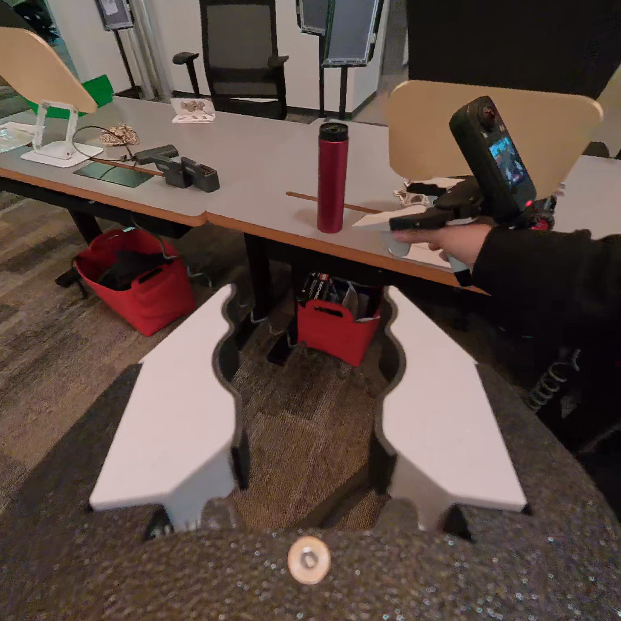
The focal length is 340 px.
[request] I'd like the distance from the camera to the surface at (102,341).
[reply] I'd say 1.528 meters.
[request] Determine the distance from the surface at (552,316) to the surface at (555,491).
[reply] That's roughly 0.357 meters.
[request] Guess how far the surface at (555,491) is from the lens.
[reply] Looks like 0.062 meters.
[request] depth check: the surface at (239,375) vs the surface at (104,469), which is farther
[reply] The surface at (239,375), it's more distant.
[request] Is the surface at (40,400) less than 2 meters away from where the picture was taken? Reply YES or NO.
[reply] YES.
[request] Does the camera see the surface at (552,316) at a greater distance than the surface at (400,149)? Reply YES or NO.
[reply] NO.
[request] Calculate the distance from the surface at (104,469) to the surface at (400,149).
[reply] approx 0.819 meters
